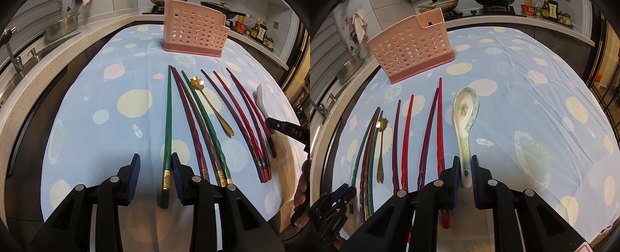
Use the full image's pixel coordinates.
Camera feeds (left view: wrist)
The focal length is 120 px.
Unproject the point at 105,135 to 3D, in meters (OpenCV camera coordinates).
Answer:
(-0.060, 0.012, 0.138)

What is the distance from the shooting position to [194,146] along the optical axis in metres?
0.135

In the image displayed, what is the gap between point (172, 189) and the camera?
0.108 metres

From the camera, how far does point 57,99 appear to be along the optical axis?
0.705ft

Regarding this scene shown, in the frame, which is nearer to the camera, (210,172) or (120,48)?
(210,172)

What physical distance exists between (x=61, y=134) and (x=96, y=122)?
6.3 cm

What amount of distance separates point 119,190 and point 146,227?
0.063 metres

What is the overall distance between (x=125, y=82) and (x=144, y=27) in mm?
423

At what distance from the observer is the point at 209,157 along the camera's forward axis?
12.7cm

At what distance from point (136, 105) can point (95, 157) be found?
88 millimetres

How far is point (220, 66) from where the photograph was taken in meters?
0.245

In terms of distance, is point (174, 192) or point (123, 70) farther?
point (123, 70)

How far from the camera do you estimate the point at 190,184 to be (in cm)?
6.9

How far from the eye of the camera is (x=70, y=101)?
17.0 cm

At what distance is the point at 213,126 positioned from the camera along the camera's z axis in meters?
0.150

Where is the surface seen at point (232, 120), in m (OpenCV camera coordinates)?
(0.120, -0.009, 0.157)

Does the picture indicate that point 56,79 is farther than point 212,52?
No
